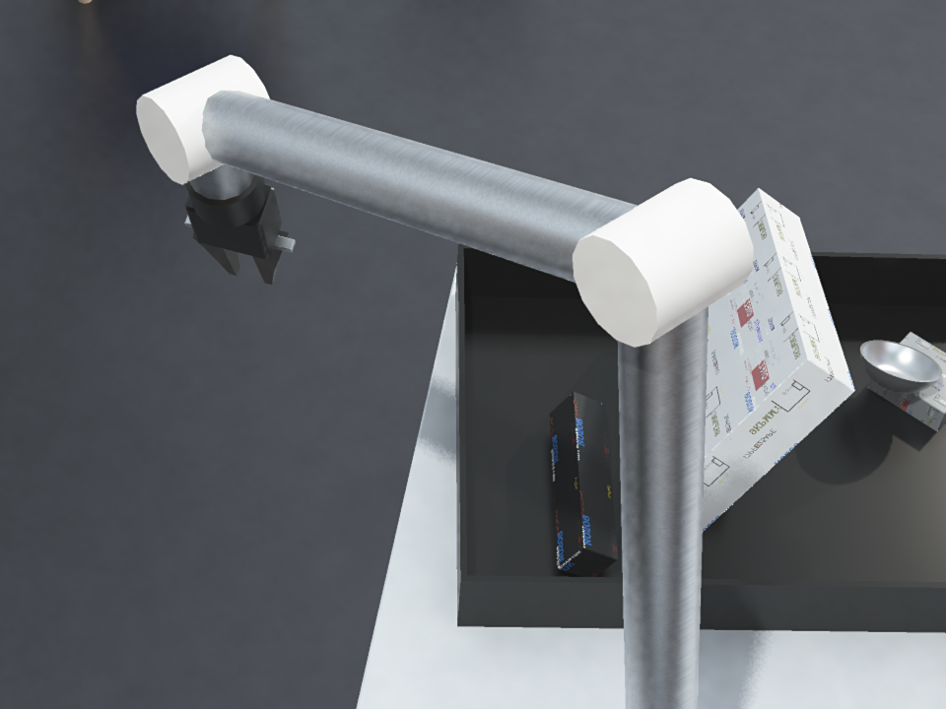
Q: Can you tell how far the bowl at (899, 366) is from the camera?
A: 1.61m
Q: is the spot at (42, 270) further away than 4.4m from cam
A: No
Q: Let me know the depth of the box at (582, 486).
A: 1.47m
Q: the camera and the spot at (561, 539) less than 0.79m apart?
A: No
Q: Which is nearer to the camera, would you say: the spot at (705, 593) or the spot at (468, 333)?
A: The spot at (705, 593)
